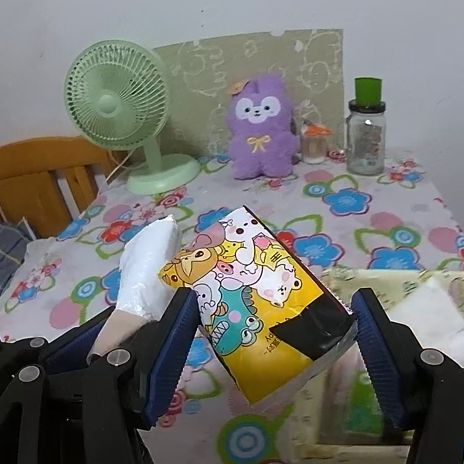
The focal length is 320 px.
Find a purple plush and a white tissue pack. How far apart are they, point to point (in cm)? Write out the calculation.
Purple plush: at (259, 127), depth ~ 59.9 cm
White tissue pack: at (433, 319), depth ~ 22.2 cm
Gap in the image plane ~ 29.4 cm
Depth gap = 59.9 - 22.2 = 37.7 cm
Straight-line distance = sqrt(gap in the image plane**2 + depth gap**2) = sqrt(29.4**2 + 37.7**2) = 47.8 cm
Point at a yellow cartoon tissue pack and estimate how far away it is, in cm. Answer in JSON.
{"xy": [262, 298], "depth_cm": 10.8}
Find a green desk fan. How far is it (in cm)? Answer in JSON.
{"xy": [121, 106], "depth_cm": 48.1}
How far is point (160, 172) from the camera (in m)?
0.65
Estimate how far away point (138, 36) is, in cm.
61.1
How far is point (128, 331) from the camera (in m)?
0.11
